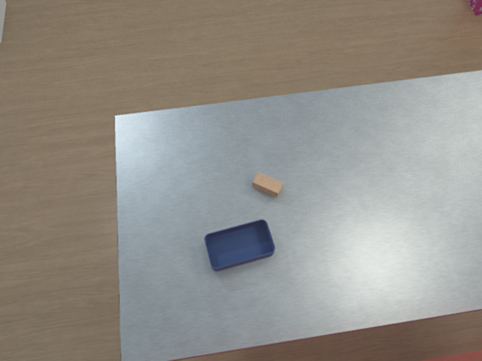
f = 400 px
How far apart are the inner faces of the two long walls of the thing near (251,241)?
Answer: 8.4 centimeters
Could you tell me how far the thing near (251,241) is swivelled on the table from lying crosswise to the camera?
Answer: 16 degrees
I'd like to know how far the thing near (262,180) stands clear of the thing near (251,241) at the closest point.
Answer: 8.3 centimeters
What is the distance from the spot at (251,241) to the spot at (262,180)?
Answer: 16.1 centimeters
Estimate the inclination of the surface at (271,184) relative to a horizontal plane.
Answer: 0 degrees
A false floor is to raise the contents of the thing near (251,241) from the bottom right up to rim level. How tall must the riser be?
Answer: 3.2 centimeters
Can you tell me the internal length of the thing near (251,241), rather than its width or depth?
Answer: 15.6 centimeters
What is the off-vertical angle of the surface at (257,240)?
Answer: 90 degrees
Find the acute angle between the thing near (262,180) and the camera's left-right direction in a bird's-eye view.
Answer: 26 degrees
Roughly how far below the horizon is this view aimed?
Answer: 65 degrees
